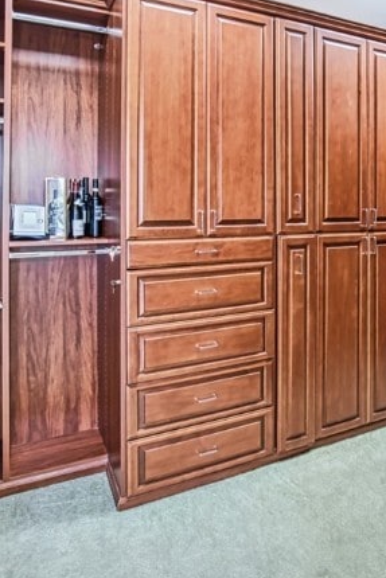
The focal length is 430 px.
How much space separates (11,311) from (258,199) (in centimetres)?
146

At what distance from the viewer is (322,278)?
7.89 feet

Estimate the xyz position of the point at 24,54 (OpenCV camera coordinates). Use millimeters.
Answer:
(-918, -1278, 2159)

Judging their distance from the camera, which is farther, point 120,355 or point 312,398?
point 312,398

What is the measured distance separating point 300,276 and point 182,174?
2.88 ft

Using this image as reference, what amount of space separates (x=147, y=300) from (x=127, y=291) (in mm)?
105

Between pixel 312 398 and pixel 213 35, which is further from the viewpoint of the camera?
pixel 312 398

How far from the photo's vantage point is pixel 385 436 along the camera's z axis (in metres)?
2.68

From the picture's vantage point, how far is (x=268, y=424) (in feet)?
7.90

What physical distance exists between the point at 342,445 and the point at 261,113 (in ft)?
6.28

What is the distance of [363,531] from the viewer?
1.98 metres

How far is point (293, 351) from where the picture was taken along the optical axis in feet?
7.83

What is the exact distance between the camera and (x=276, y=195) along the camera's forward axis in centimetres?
219

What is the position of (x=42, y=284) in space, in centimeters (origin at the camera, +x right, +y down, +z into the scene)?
(-83, -5, 246)

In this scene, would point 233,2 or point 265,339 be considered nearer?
point 233,2

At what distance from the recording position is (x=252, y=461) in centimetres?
240

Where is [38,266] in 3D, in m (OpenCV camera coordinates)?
(-0.85, -0.15, 2.44)

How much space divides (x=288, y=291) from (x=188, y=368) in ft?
2.17

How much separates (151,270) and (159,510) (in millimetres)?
1062

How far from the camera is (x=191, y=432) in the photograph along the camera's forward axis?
2.22 m

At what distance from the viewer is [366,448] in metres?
2.57
